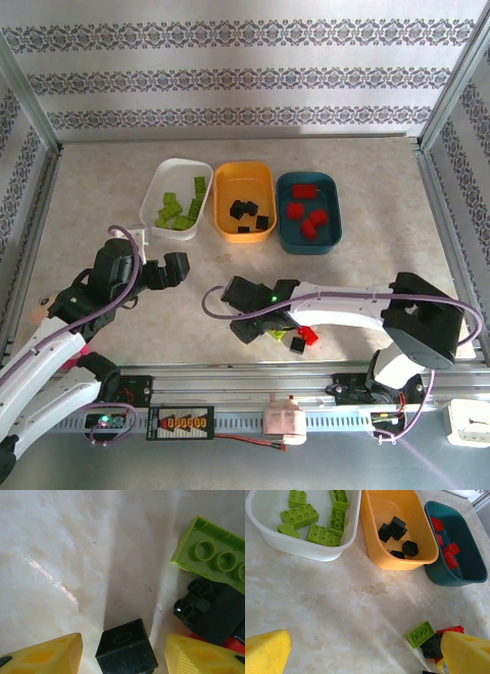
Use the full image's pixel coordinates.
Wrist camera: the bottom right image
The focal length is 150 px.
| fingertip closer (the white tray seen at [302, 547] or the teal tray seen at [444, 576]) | The white tray |
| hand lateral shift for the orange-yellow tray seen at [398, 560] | Right 6.0 centimeters |
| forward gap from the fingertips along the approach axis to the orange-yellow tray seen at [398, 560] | 20.4 centimeters |
